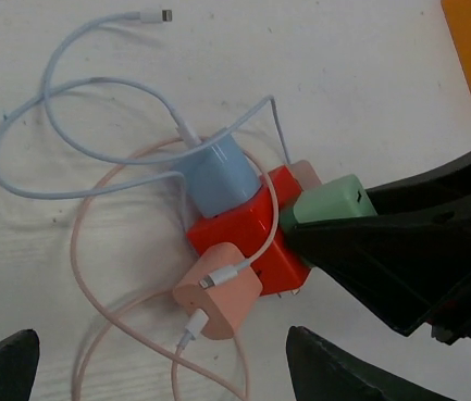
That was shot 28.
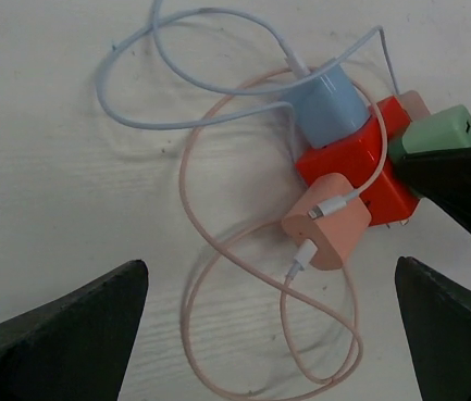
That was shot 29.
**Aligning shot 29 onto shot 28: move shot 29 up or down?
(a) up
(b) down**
(b)

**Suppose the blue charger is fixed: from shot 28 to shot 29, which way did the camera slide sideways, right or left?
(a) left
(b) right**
(a)

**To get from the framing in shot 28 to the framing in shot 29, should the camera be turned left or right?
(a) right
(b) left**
(b)

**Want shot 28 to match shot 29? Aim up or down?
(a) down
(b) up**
(a)

